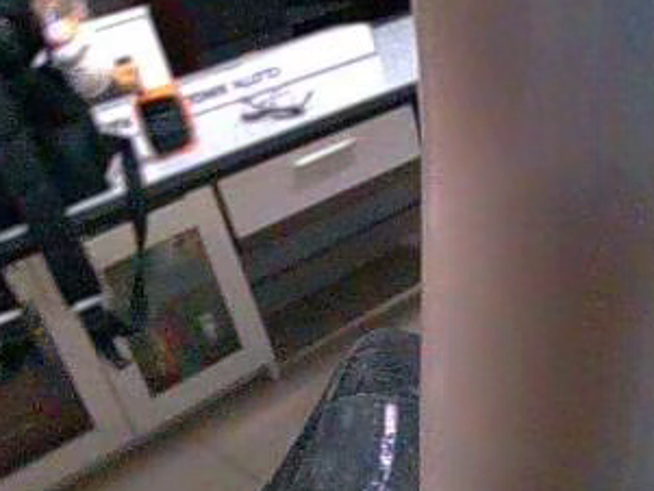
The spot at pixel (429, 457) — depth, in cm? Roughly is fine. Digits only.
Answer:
6
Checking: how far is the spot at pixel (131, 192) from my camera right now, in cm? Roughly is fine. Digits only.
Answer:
95
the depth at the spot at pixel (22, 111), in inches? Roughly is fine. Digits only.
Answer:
36
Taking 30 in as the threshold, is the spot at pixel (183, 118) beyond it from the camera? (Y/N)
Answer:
Y
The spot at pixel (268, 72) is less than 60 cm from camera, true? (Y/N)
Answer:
N
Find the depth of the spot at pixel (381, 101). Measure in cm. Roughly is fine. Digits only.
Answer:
107
